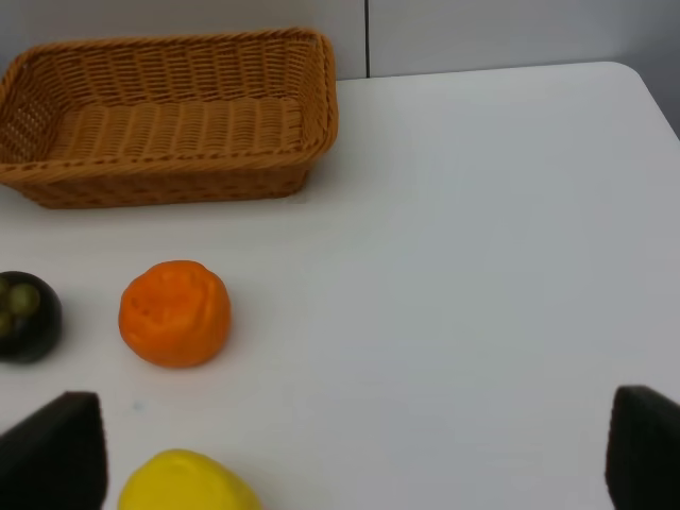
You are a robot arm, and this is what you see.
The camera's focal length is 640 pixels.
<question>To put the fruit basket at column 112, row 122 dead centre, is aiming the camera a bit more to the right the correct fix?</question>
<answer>no</answer>
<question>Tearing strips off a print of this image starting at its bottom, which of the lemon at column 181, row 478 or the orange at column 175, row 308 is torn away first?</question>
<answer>the lemon</answer>
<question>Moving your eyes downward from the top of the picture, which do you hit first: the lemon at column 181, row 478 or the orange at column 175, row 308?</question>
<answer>the orange</answer>
